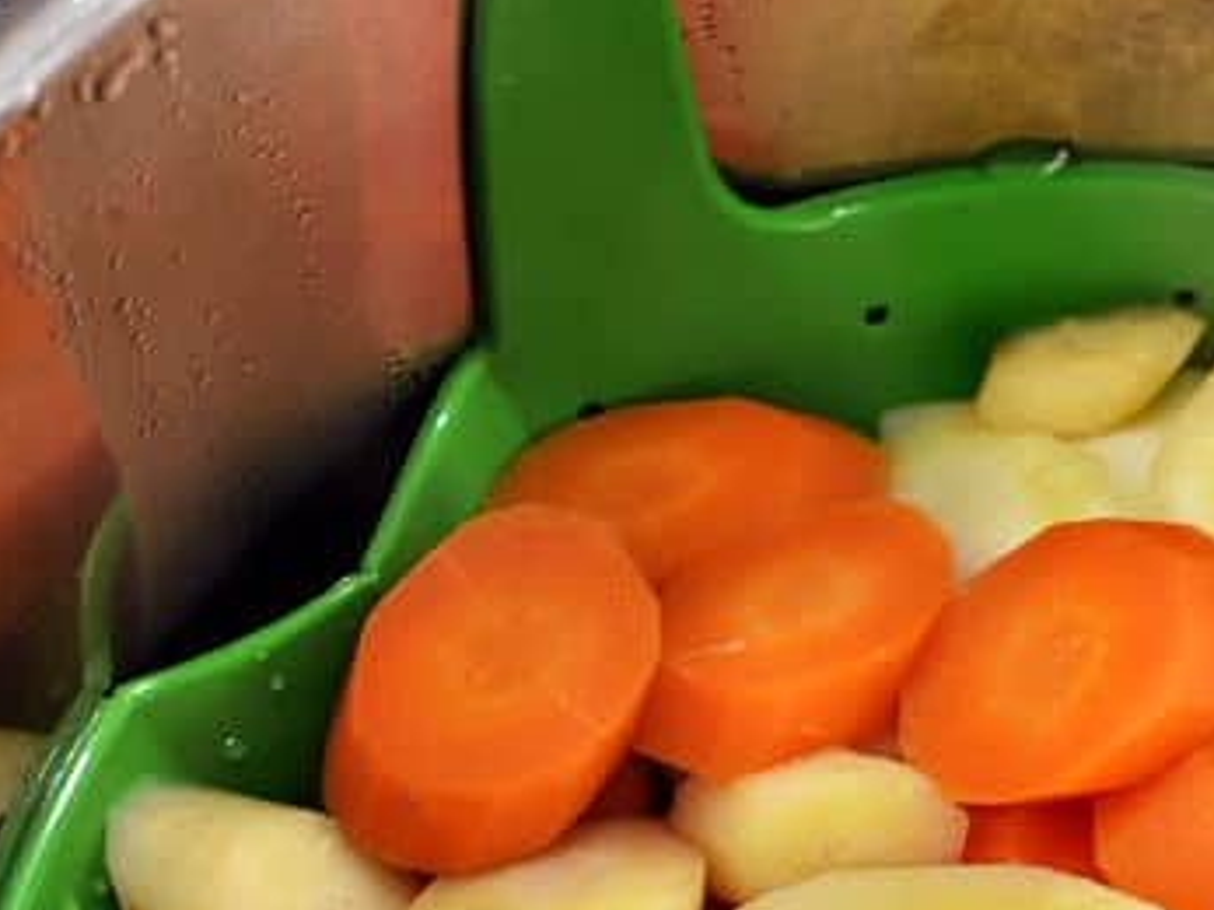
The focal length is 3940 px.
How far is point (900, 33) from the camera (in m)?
0.423
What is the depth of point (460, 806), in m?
0.395
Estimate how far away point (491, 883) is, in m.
0.396
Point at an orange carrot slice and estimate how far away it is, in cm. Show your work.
Location: (491, 694)
Edge pixels: (379, 855), (607, 530)
Span in pixels = √((607 − 379)² + (855 − 530)²) = 397 px
Real span ≈ 4.0 cm
Depth = focal length × real span ÷ span in pixels = 3940 × 4.0 ÷ 397 = 39.7 cm
